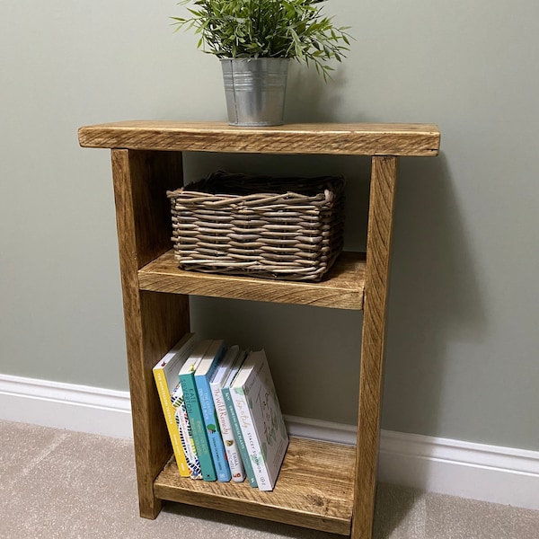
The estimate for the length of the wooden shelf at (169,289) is 0.67 m.
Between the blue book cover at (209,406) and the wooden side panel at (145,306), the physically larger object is the wooden side panel.
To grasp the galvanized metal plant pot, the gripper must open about 0.10 m.
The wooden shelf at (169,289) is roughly 0.44 m across.
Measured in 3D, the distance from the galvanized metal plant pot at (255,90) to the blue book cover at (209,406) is 0.54 m.
